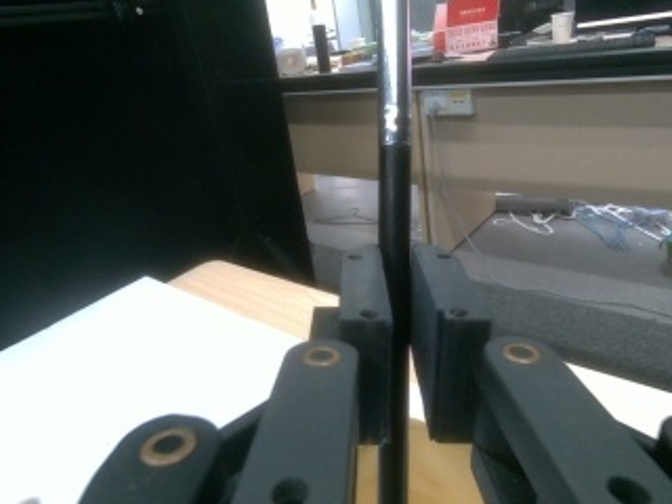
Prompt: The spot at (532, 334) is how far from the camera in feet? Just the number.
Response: 4.5

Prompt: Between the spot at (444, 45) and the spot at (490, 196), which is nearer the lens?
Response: spot at (444, 45)

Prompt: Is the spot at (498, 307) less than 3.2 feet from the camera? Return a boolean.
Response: false

